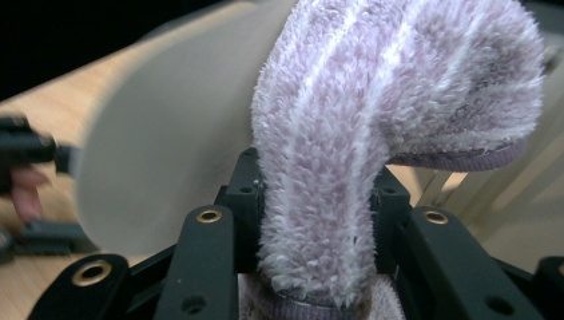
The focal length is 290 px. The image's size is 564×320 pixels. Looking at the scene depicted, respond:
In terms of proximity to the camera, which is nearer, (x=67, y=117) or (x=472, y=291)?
(x=472, y=291)

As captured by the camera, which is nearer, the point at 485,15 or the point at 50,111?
the point at 485,15

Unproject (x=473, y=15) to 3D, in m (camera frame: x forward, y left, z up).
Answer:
(0.075, -0.050, 0.038)

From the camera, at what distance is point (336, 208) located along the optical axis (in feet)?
0.260

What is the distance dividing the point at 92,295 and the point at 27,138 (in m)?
0.200

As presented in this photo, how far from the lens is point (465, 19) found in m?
0.075

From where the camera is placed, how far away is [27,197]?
22.5cm

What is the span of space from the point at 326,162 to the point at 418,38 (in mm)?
41

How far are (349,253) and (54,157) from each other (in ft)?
0.655

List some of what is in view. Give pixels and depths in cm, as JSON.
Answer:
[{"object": "fuzzy lilac sock", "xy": [372, 134], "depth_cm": 7.9}]

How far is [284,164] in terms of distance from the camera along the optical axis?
0.084 meters

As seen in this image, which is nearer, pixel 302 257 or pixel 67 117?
pixel 302 257

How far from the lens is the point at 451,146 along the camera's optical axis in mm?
93

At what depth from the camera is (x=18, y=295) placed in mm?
212

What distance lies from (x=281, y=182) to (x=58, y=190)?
31.0 centimetres

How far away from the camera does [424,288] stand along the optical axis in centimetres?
6.5

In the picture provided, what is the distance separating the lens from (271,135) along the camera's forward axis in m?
0.086

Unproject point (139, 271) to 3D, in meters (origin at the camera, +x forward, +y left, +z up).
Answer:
(0.061, 0.030, -0.024)
